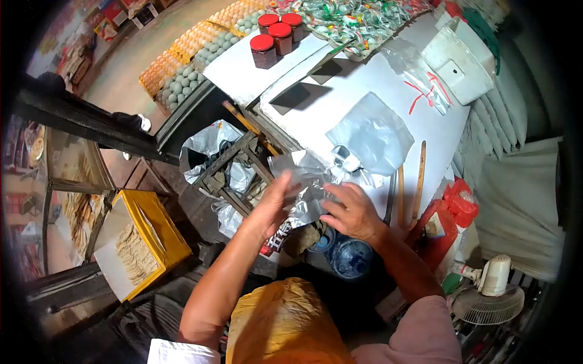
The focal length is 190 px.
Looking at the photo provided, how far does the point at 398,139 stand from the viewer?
0.450 metres

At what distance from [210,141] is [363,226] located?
62.0 cm

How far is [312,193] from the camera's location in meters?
0.443

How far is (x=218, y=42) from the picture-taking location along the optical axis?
0.692 meters

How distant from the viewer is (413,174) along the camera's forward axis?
45.8 cm

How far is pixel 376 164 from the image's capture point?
1.464 feet

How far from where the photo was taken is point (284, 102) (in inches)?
18.87

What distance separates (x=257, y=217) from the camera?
33.5 centimetres

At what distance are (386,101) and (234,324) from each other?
2.996ft

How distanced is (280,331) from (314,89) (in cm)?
64.9

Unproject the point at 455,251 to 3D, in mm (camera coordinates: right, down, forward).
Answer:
(637, 250, 448)

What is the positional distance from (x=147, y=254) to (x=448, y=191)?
1.465 metres

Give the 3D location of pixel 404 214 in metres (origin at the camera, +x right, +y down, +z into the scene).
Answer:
(0.327, 0.083, 0.442)

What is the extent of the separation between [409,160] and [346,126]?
0.216 m

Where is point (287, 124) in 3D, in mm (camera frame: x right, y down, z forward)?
(1, -161, 477)

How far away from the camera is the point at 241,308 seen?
59.8 centimetres

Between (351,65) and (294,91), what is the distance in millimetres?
228

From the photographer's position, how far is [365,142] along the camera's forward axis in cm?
45.3
